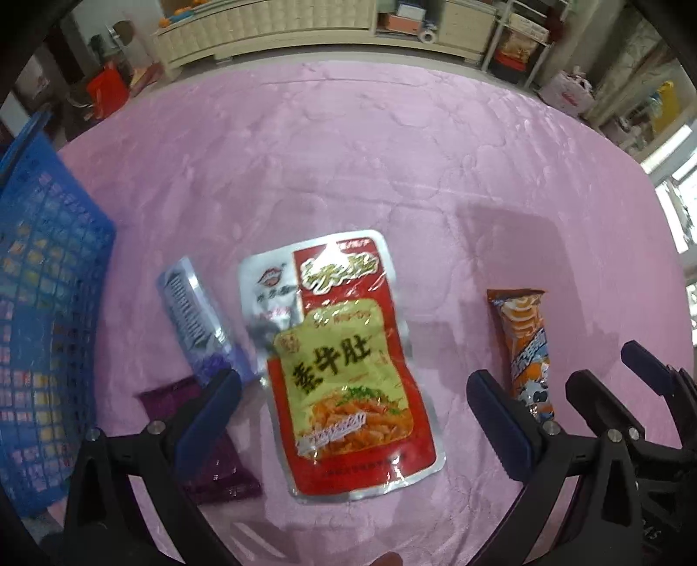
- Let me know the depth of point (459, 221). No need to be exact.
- About 8 inches.
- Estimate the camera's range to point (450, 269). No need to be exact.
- About 8 inches.
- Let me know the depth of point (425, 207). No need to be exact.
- About 8 inches.
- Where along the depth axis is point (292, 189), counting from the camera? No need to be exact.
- About 8 inches.
